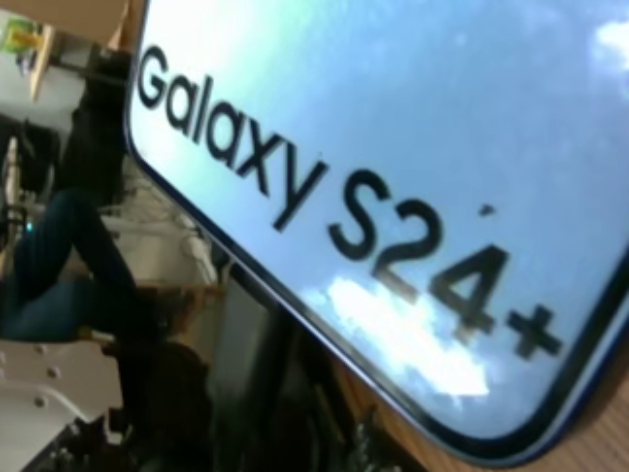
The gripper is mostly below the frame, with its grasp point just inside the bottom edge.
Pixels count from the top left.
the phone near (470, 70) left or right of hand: right
